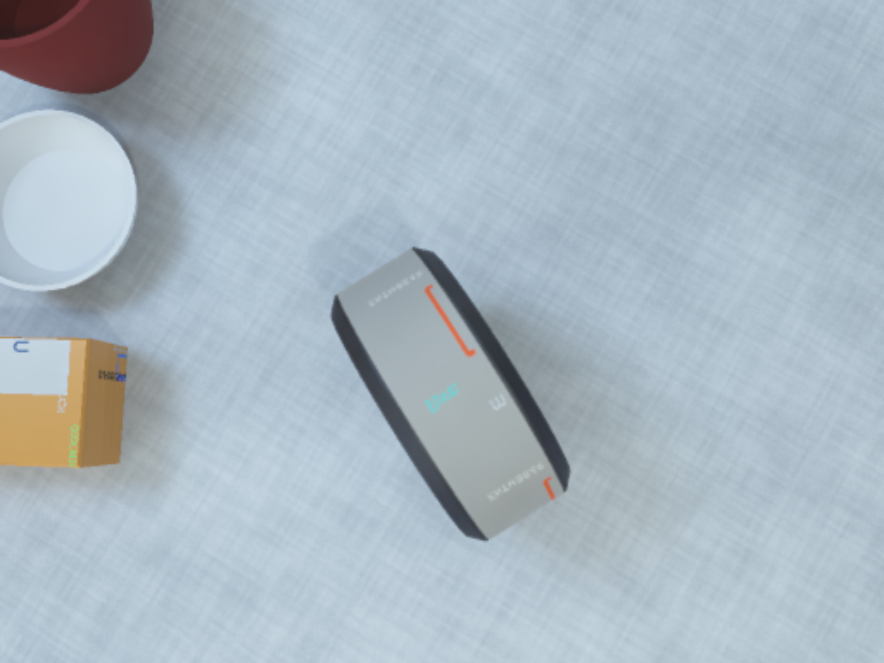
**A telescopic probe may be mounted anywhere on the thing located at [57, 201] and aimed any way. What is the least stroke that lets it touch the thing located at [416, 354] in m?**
0.081 meters.

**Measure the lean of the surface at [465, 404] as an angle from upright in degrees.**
80 degrees.

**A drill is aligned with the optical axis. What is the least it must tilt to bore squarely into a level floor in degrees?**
6 degrees.

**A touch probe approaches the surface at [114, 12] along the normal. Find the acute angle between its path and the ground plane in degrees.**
3 degrees.

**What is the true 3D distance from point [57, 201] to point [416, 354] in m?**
0.166 meters.

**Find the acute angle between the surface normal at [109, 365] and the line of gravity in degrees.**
90 degrees.

